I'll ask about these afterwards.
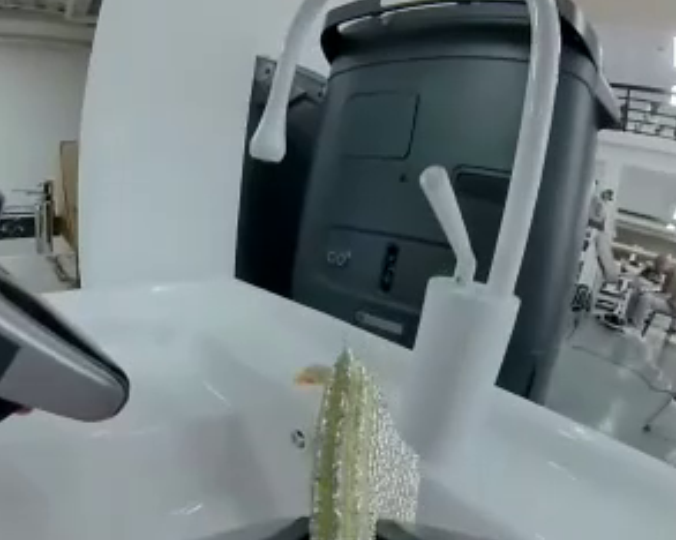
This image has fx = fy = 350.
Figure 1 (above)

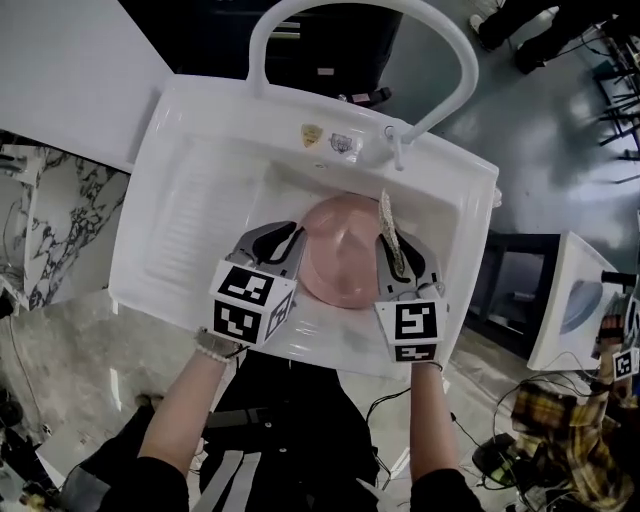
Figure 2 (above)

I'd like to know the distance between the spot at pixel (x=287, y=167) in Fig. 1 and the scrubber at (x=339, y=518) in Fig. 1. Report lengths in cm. about 96.8 cm
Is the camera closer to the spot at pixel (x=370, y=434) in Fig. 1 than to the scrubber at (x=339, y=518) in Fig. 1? no
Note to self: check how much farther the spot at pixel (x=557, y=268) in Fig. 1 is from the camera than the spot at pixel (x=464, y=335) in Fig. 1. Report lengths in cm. about 31.8 cm
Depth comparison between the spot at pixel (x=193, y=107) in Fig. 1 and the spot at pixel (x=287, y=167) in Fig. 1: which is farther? the spot at pixel (x=287, y=167) in Fig. 1
